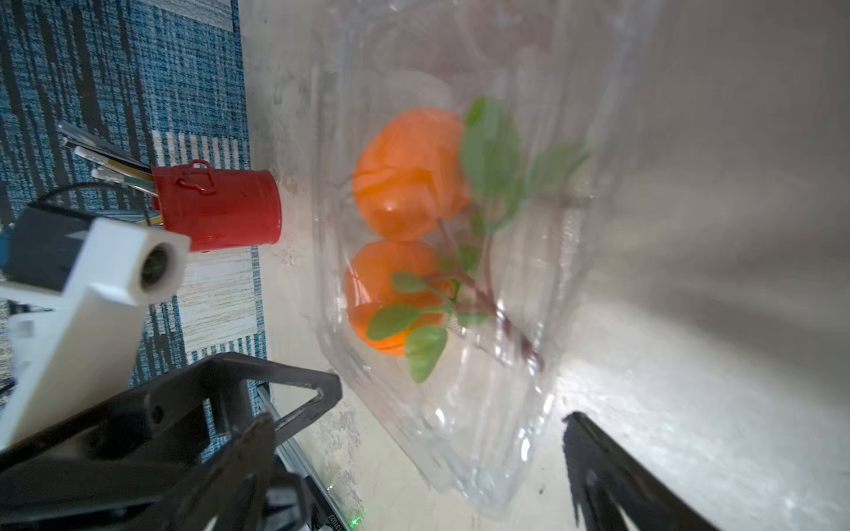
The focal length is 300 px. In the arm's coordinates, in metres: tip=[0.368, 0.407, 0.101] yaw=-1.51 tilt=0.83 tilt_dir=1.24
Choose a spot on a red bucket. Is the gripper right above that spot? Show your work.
Red bucket: at (219, 207)
Where the gripper would land: (541, 344)
Gap right in the image ≈ -0.337 m
Gap up in the image ≈ 0.063 m
Image right, in the arm's axes = (cos(yaw), sin(yaw)) = (cos(-1.51), sin(-1.51)) = (0.061, -0.998)
Image up, in the arm's axes = (-sin(yaw), cos(yaw)) = (0.998, 0.061)
Move = gap right × image right + gap up × image up = -0.337 × (0.061, -0.998) + 0.063 × (0.998, 0.061) = (0.042, 0.340) m
Target = tip + move = (0.368, 0.407) + (0.042, 0.340) = (0.410, 0.747) m
Length of the move = √(0.042² + 0.340²) = 0.343 m
Lined up (within 0.02 m)? 0.343 ≥ 0.02, so no
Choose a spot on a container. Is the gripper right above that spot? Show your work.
Container: at (470, 98)
Where the gripper would land: (541, 344)
Gap right in the image ≈ -0.048 m
Gap up in the image ≈ 0.121 m
Image right, in the arm's axes = (cos(yaw), sin(yaw)) = (cos(-1.51), sin(-1.51)) = (0.061, -0.998)
Image up, in the arm's axes = (-sin(yaw), cos(yaw)) = (0.998, 0.061)
Move = gap right × image right + gap up × image up = -0.048 × (0.061, -0.998) + 0.121 × (0.998, 0.061) = (0.118, 0.055) m
Target = tip + move = (0.368, 0.407) + (0.118, 0.055) = (0.486, 0.462) m
Length of the move = √(0.118² + 0.055²) = 0.130 m
Lined up (within 0.02 m)? 0.130 ≥ 0.02, so no
